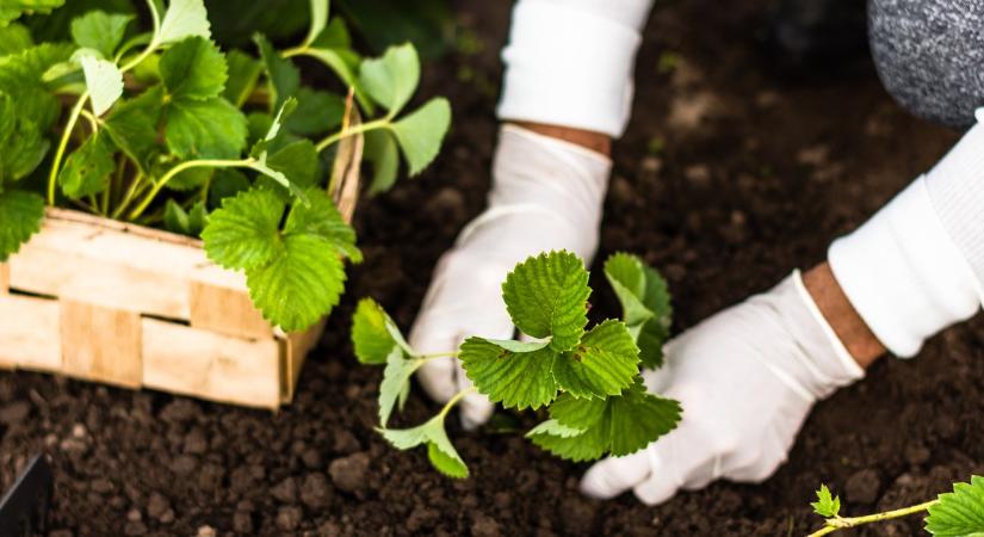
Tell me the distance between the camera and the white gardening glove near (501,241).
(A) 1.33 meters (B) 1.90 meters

A

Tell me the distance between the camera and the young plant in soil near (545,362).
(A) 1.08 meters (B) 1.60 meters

A

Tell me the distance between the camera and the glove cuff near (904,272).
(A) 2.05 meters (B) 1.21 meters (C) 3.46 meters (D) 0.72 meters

B

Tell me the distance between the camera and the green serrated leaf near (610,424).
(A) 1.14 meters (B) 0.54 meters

A

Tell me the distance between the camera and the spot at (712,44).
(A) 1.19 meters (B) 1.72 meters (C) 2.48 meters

B

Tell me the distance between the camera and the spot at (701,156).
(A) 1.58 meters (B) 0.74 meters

A

